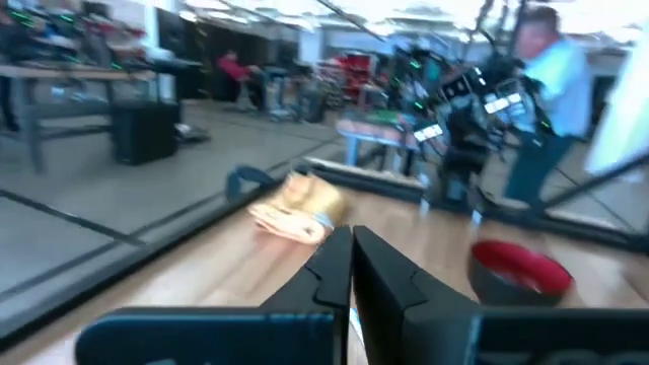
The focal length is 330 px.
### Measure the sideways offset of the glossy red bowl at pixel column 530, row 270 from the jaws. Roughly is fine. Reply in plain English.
Compared with the fingertips, the glossy red bowl at pixel column 530, row 270 sits off to the side by 254 millimetres right.

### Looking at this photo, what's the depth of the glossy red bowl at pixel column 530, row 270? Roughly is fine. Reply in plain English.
Measured from the camera, the glossy red bowl at pixel column 530, row 270 is 423 millimetres away.

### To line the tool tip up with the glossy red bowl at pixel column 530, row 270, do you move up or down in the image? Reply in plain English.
Judging by the wrist camera, the tool tip reaches alignment with the glossy red bowl at pixel column 530, row 270 by moving down.

